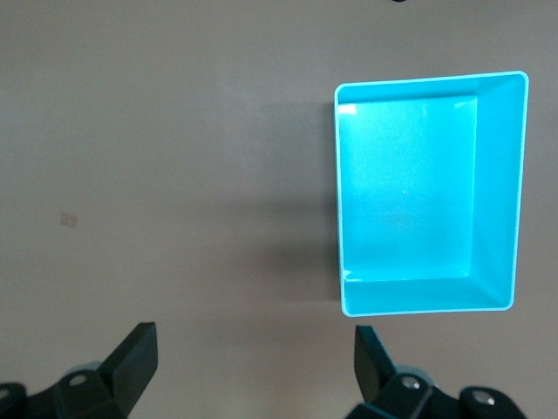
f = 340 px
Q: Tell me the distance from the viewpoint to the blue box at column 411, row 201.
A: The estimated depth of the blue box at column 411, row 201 from the camera is 21.6 in.
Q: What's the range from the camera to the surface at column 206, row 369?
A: The surface at column 206, row 369 sits 24.5 in from the camera.
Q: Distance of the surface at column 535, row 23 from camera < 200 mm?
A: No.
